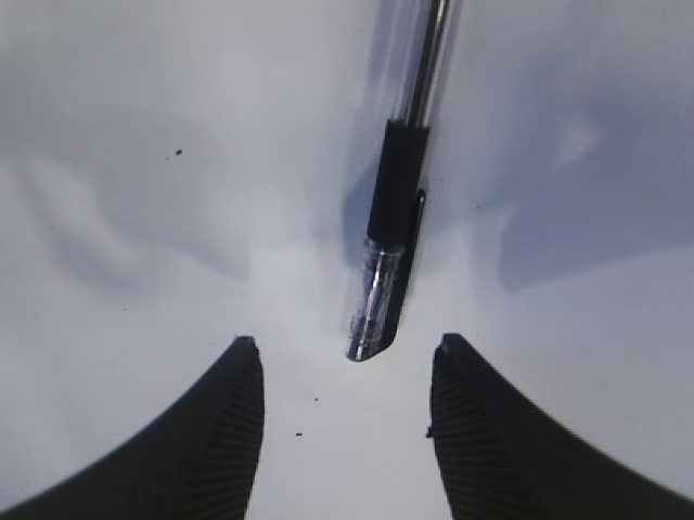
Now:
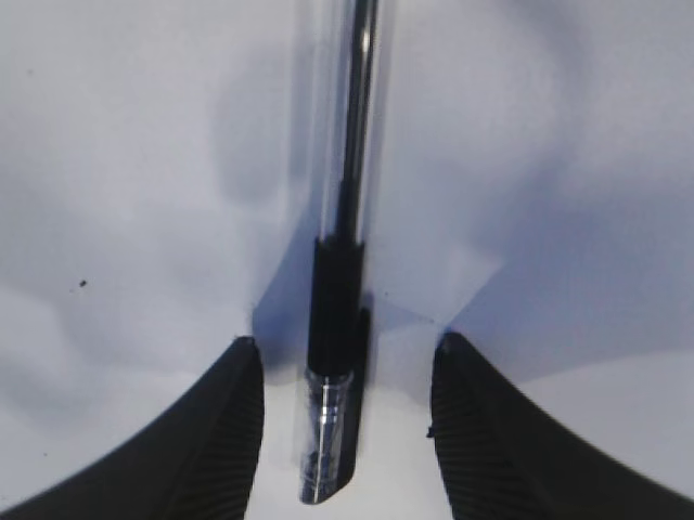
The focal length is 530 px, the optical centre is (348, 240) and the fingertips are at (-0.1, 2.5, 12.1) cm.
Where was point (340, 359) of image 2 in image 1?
[395, 230]
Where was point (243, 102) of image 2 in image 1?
out of view
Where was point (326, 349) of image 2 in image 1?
[385, 220]
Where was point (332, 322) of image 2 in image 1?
[394, 195]
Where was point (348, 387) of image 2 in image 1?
[399, 258]
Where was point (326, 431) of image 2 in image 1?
[376, 297]
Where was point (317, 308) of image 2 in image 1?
[382, 181]
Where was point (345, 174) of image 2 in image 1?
[420, 70]
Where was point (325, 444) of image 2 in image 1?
[373, 309]
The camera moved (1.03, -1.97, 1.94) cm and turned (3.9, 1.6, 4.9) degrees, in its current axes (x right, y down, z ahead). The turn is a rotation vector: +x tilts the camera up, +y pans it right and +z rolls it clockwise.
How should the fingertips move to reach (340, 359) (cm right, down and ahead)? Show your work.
Same point in image 1: (395, 230)
Lens distortion: small
With the camera's turn undone = (395, 230) rotated by (-3.9, -1.6, -4.9) degrees = (381, 263)
Shift in y = 263 - 359 = -96 px
Pixels from centre = 263 - 240 = 23 px
Depth = (focal length × move down - pixels from centre × move ahead) / shift = (530 × (-1.97) - 23 × 1.94) / (-96) = (-1044.1 - 44.62) / (-96) = -1088.72 / (-96) = 11.3 cm
Right of the camera = (x - centre x) × depth / focal length = (340 - 348) × 11.3 / 530 = -0.2 cm
Down from the camera = (y - centre y) × depth / focal length = (359 - 240) × 11.3 / 530 = 2.5 cm
From the fingertips = (right, down, depth) - fingertips = (-0.2, 2.5, 11.3) - (-0.1, 2.5, 12.1) = (-0.1, 0.0, -0.8) cm
Between the fingers? yes
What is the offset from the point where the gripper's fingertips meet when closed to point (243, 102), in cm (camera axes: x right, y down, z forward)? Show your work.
Same point in image 1: out of view, so can't triangulate
Depth by eye ≈ 10.2 cm
Right of the camera = (x - centre x) × depth / focal length = (243 - 348) × 10.2 / 530 = -2.0 cm
Down from the camera = (y - centre y) × depth / focal length = (102 - 240) × 10.2 / 530 = -2.7 cm
From the fingertips = (right, down, depth) - fingertips = (-2.0, -2.7, 10.2) - (-0.1, 2.5, 12.1) = (-1.9, -5.2, -1.9) cm
Between the fingers? no
